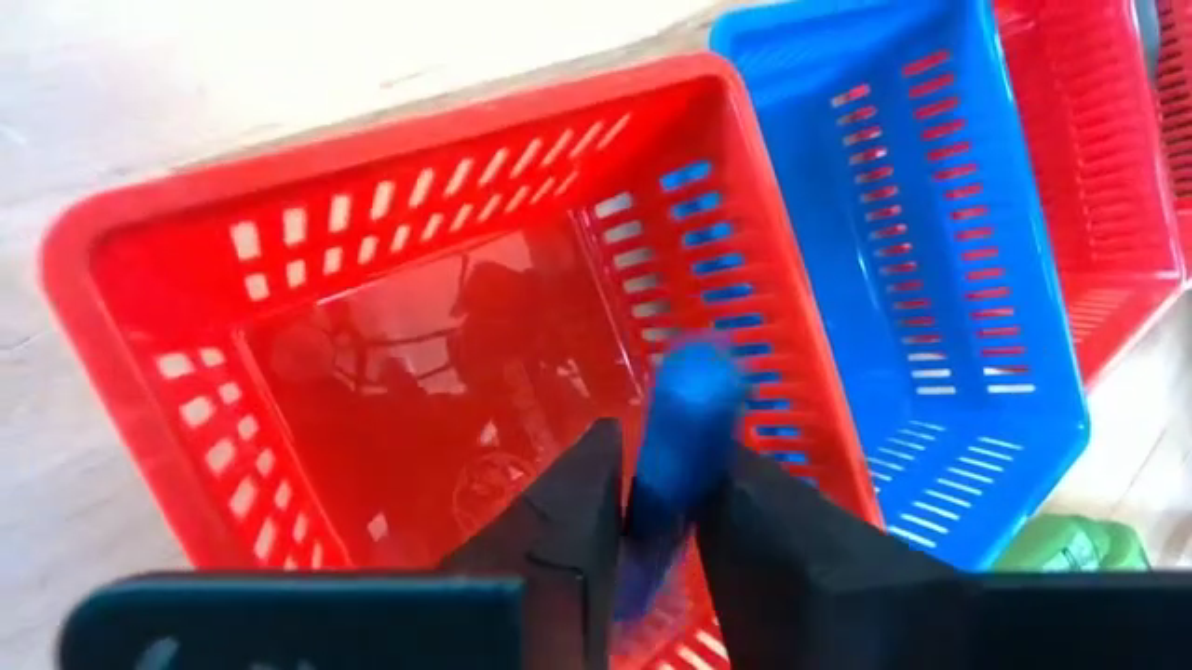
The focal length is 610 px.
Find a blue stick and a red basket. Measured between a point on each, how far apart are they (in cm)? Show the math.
Blue stick: pixel (678, 438), depth ≈ 7.7 cm
Red basket: pixel (168, 242), depth ≈ 7.7 cm
Offset in the image plane ≈ 7.0 cm
Depth offset = 7.7 − 7.7 = 0.0 cm
Distance = √(offset in the image plane² + depth offset²) = √(7.0² + 0.0²) = 7.0 cm
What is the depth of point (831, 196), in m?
0.218
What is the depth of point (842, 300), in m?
0.220
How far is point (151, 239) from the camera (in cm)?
7.4
